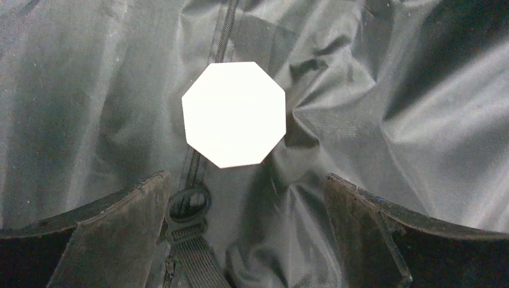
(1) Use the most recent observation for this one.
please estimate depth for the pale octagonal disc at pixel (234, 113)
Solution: The pale octagonal disc at pixel (234, 113) sits about 0.158 metres away.
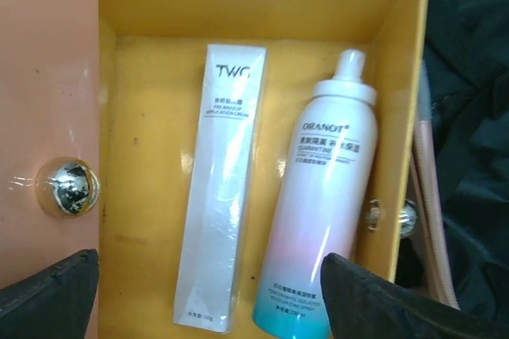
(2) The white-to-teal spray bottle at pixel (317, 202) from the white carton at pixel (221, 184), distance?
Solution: I get 0.053 metres.
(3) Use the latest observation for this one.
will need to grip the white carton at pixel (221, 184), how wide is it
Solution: Around 0.031 metres across.
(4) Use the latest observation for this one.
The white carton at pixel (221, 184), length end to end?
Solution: About 0.156 metres.
